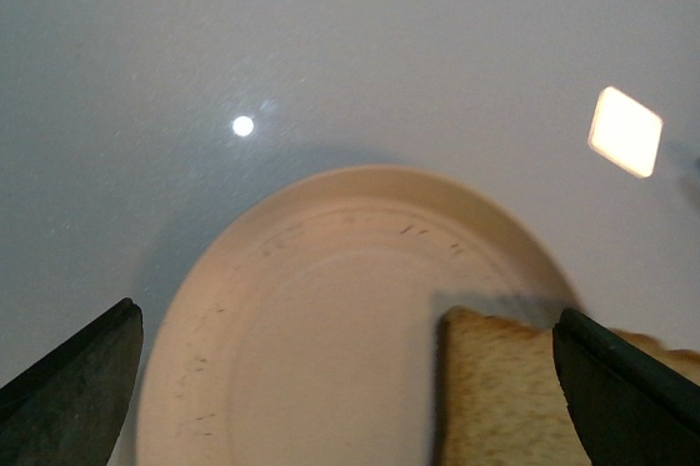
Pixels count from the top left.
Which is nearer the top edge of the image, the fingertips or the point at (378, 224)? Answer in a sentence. The point at (378, 224) is nearer the top of the image than the fingertips.
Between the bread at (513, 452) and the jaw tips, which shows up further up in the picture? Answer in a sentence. In the picture, the jaw tips appear further up.
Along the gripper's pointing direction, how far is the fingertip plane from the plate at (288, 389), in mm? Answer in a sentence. The approach depth from the fingertips to the plate at (288, 389) is about 78 millimetres.
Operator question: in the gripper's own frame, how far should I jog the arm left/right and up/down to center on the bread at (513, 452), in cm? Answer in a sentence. The sideways and vertical offset from the gripper's axis to the bread at (513, 452) is 8.5 centimetres to the right and 12.9 centimetres down.
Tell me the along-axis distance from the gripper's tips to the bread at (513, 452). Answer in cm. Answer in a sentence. The forward distance from the fingertips along the approach axis to the bread at (513, 452) is 5.8 centimetres.
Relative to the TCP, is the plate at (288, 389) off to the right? no
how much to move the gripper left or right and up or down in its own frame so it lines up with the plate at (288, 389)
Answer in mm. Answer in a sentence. Aligning the claw with the plate at (288, 389) in the tool frame takes 14 millimetres to the left and 110 millimetres down.
